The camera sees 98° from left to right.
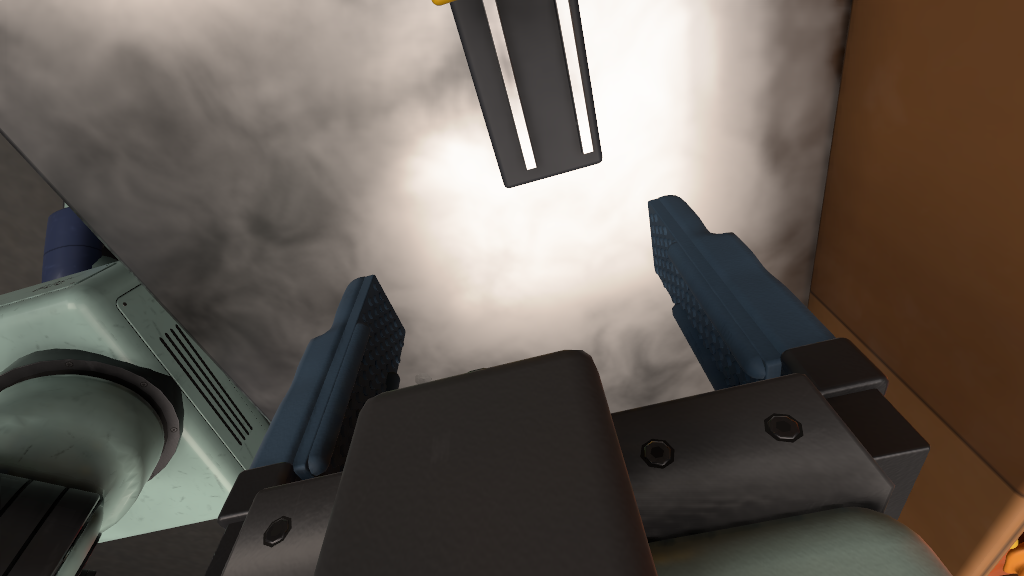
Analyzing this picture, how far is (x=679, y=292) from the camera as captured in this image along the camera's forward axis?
13.1cm

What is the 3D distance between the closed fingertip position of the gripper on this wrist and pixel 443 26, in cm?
15.4

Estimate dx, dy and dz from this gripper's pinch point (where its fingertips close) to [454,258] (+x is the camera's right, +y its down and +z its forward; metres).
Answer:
(-0.042, -0.015, 0.155)

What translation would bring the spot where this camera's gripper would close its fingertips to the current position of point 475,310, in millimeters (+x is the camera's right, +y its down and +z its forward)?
(-30, 23, 182)

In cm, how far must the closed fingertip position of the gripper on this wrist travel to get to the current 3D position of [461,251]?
15.7

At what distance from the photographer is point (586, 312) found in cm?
34.7

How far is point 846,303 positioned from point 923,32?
0.17 meters

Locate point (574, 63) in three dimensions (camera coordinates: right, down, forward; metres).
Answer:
(0.031, -0.113, 0.224)

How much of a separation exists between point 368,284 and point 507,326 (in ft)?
0.68

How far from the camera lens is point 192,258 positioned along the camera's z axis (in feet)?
0.99

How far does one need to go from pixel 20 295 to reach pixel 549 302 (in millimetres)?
505

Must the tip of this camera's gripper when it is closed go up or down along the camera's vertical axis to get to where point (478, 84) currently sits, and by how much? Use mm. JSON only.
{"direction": "up", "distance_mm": 100}

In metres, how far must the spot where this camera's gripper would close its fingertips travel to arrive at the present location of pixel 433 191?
0.15

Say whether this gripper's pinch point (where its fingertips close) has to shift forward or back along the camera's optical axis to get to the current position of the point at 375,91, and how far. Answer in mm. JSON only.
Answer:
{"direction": "forward", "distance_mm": 90}

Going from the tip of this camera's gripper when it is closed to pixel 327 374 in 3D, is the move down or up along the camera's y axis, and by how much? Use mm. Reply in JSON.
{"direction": "down", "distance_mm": 29}

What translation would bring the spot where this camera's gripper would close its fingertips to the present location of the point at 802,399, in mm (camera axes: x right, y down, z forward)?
(41, 22, -93)

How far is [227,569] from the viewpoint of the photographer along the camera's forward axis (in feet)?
0.23

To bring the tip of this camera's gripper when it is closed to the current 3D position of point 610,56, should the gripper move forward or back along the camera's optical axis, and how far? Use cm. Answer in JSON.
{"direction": "forward", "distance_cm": 8.6}

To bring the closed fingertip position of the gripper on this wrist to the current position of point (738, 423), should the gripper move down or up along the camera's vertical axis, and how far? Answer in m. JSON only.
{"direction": "down", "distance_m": 0.026}

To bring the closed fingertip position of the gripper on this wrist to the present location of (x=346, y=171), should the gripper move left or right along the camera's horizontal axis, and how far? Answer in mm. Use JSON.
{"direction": "left", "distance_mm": 103}
